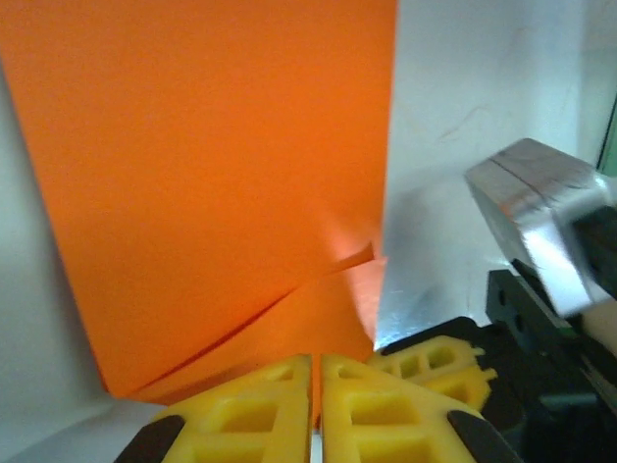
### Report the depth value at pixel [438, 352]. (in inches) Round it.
6

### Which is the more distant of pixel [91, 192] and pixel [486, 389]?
pixel [486, 389]

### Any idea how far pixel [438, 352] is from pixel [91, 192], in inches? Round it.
5

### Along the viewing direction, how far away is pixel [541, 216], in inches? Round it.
4

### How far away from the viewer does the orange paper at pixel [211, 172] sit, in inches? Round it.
4

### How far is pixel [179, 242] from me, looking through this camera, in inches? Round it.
3

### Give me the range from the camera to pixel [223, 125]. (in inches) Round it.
4

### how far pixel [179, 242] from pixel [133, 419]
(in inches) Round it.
2

